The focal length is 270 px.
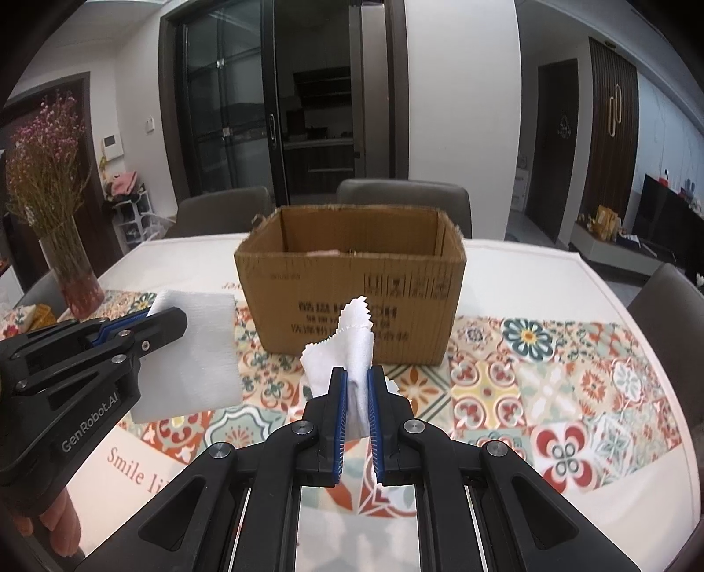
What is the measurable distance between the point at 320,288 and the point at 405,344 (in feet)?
0.375

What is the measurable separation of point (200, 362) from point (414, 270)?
0.187 metres

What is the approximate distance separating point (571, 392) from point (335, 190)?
3417mm

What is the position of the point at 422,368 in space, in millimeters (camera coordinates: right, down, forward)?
(82, 80, 323)

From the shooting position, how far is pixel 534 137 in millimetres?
2411

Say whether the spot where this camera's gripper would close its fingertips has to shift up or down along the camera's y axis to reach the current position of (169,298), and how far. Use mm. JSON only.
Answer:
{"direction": "up", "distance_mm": 40}

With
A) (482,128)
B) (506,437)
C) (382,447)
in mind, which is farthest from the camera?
(482,128)

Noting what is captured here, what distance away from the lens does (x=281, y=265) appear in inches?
10.00

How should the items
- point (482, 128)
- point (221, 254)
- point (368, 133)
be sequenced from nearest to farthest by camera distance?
point (221, 254) → point (482, 128) → point (368, 133)

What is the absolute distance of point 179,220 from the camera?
73.7cm

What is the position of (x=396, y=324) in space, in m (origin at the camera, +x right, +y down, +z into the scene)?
(0.042, 0.022, 0.282)

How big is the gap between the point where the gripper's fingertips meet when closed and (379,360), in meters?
0.201

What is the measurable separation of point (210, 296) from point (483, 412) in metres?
0.289

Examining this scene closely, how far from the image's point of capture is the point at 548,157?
2199 mm

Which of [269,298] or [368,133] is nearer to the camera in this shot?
[269,298]

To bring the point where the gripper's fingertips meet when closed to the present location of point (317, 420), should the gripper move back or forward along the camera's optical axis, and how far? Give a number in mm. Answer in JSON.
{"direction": "back", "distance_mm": 47}

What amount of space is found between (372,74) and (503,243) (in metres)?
1.274

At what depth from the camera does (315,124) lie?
9.946ft

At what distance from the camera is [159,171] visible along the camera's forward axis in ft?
4.513

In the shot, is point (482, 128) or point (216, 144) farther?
point (216, 144)

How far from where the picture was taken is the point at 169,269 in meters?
0.567

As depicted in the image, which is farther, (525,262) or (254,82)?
(254,82)

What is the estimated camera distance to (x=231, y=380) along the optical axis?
16.1cm

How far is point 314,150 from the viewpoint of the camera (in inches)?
117.46

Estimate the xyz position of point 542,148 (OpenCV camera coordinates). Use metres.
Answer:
(2.252, -1.875, 2.297)

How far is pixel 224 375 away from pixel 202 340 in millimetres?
28

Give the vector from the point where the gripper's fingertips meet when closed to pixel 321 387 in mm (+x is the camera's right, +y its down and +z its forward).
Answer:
(-19, 7, 4)
